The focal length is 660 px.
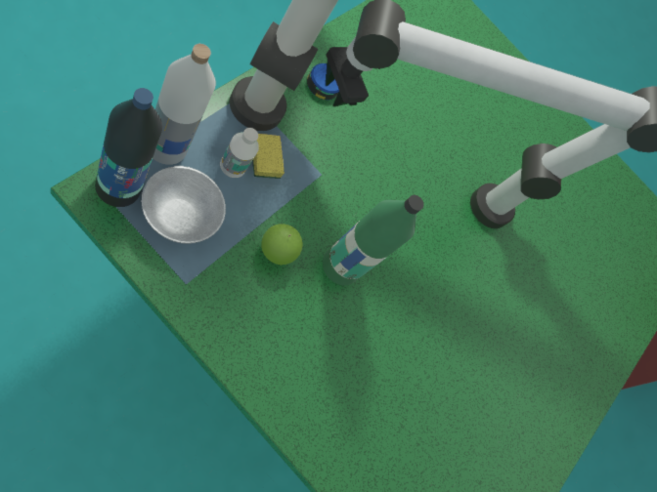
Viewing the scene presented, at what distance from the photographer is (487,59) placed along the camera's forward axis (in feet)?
4.004

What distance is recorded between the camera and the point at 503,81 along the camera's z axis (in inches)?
48.58

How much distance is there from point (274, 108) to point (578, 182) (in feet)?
2.907

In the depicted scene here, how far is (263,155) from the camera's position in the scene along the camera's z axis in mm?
1404

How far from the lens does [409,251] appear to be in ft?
4.915

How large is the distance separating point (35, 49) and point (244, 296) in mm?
1366

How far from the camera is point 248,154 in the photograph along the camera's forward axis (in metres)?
1.308

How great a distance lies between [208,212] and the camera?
1.311 meters

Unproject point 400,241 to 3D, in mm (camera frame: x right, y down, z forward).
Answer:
(129, -8, 1199)

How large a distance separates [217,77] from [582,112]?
1451 mm

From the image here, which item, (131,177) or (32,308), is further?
(32,308)

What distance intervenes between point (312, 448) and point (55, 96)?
147.9 centimetres

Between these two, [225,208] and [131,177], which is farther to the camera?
[225,208]

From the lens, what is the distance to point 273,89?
1.360 m

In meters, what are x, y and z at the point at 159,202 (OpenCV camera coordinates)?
(-0.335, -0.086, 1.286)

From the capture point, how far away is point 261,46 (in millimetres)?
1271
